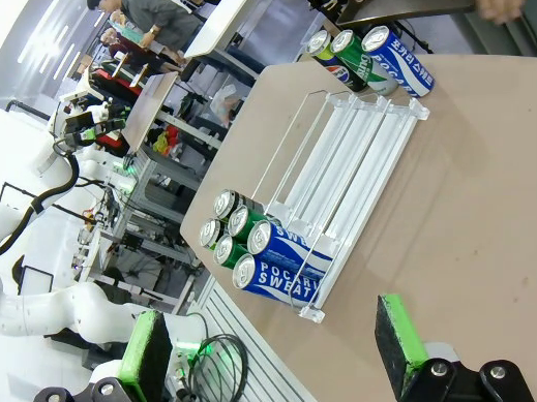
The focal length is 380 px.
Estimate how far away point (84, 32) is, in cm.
429.6
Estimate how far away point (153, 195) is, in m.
2.858
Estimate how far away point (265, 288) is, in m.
0.525
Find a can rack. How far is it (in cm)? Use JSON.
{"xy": [341, 177], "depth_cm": 65.1}
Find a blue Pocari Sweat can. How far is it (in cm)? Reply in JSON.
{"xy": [257, 276], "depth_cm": 51.1}
